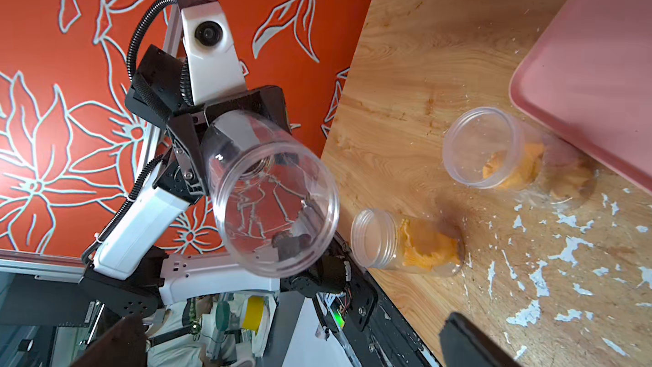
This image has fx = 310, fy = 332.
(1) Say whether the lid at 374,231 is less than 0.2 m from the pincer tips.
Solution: no
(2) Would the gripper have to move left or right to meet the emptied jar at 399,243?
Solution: right
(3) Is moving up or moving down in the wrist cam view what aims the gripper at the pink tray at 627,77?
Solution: up
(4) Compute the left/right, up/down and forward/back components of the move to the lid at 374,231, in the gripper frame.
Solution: 0.089 m to the right; 0.141 m down; 0.214 m forward
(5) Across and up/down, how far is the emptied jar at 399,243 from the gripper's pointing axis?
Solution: 0.117 m to the right; 0.151 m down
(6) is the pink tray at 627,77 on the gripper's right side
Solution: yes
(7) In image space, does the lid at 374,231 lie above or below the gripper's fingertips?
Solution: above
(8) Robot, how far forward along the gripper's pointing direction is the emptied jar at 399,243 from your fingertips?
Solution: 0.209 m
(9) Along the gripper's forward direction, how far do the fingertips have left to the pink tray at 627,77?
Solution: 0.209 m
